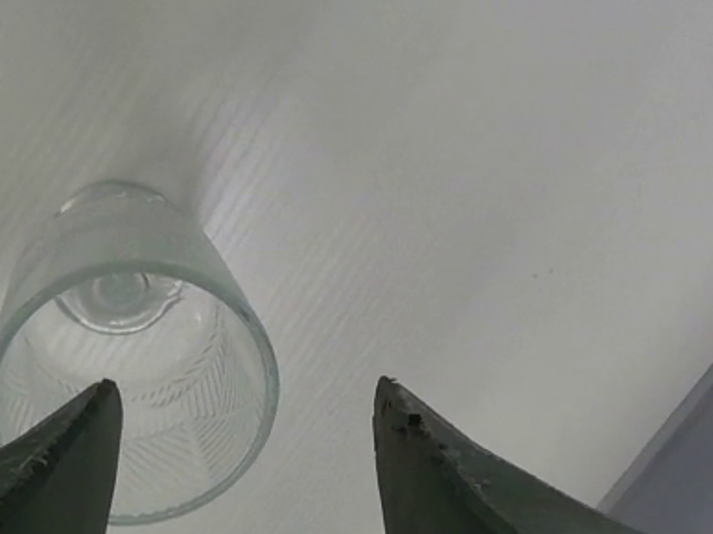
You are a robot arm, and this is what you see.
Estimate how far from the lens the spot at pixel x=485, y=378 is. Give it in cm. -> 33.3 centimeters
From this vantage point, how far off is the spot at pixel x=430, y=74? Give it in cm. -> 27.4 centimeters
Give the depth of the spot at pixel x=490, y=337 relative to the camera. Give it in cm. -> 32.6 centimeters
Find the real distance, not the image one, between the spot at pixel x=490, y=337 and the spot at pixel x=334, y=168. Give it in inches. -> 4.3 inches
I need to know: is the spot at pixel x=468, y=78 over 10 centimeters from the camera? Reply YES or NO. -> YES
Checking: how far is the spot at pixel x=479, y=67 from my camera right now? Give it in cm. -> 27.9 centimeters
